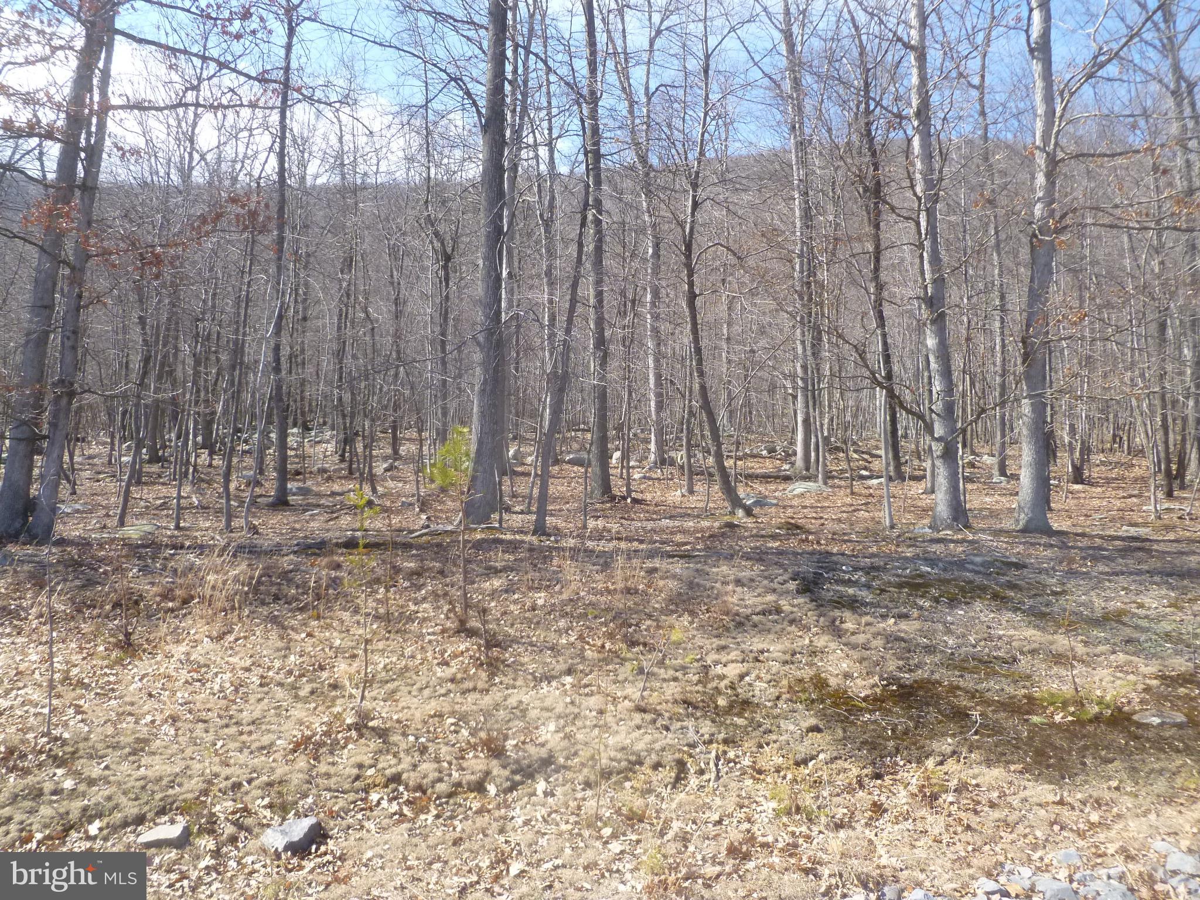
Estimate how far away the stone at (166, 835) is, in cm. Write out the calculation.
Edges: (136, 838), (189, 837)
Physical span ~ 28.7 cm
Apparent span = sqrt((189 - 136)**2 + (838 - 837)**2) = 53 px
Focal length ~ 970 px
Distance from the camera = focal length * physical span / apparent span = 970 * 28.7 / 53 = 525.3 cm
